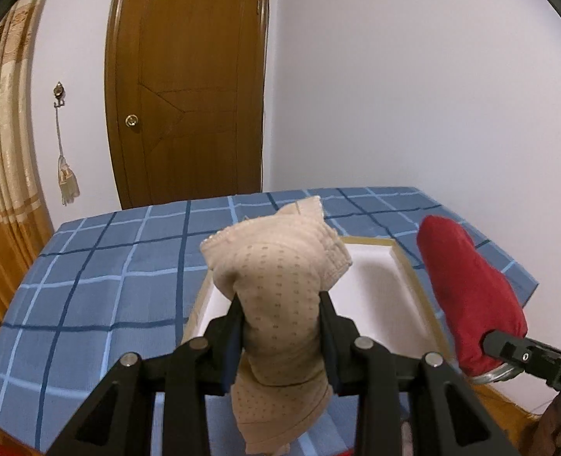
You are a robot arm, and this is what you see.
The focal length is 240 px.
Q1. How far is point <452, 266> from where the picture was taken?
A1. Around 16 cm.

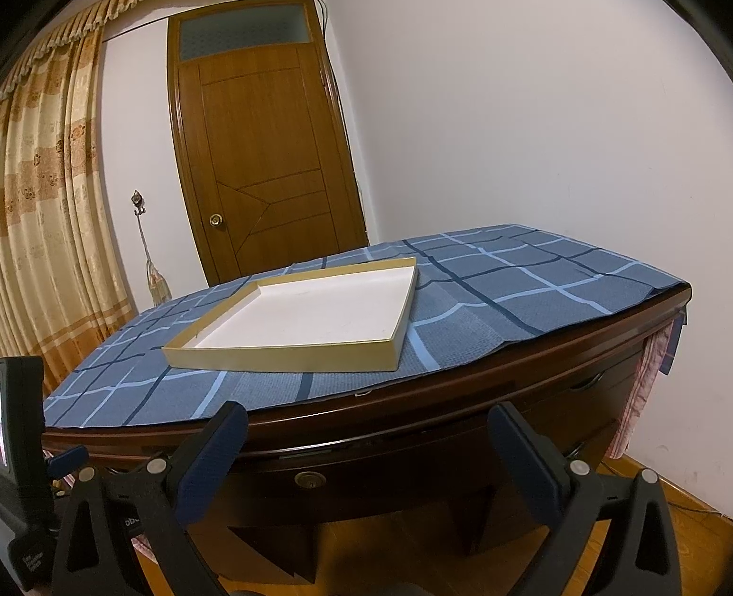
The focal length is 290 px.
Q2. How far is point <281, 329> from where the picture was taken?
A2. Around 36 cm.

